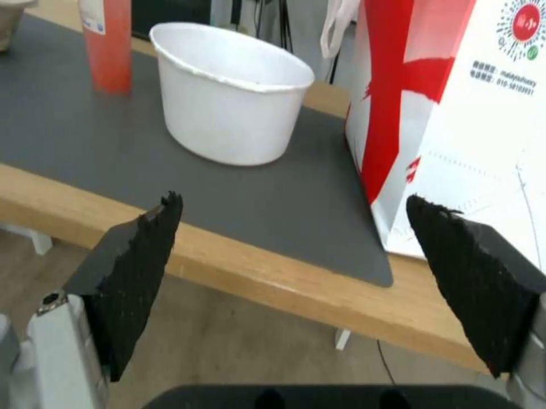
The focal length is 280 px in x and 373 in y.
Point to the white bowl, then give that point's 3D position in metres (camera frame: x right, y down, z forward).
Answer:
(233, 108), at (-0.046, -0.082, 0.318)

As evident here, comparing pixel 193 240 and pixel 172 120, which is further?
pixel 172 120

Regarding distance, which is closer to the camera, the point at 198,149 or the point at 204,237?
the point at 204,237

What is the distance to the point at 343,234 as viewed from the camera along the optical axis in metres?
0.331

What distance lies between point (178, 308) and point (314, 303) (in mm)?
1036

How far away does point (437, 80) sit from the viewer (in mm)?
257

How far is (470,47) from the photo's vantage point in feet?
0.794

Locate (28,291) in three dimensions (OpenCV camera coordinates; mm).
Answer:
(-947, 255, 1054)

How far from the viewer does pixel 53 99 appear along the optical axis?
0.364 m

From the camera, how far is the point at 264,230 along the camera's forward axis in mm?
303

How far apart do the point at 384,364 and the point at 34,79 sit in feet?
4.502

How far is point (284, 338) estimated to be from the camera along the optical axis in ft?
3.942

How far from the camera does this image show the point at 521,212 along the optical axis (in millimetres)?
285

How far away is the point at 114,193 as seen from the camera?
284 millimetres

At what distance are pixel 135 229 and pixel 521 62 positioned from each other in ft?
1.042

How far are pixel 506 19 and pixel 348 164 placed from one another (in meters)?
0.248

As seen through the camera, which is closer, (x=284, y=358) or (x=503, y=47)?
(x=503, y=47)

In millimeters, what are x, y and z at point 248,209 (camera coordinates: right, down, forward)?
(-30, 5, 321)
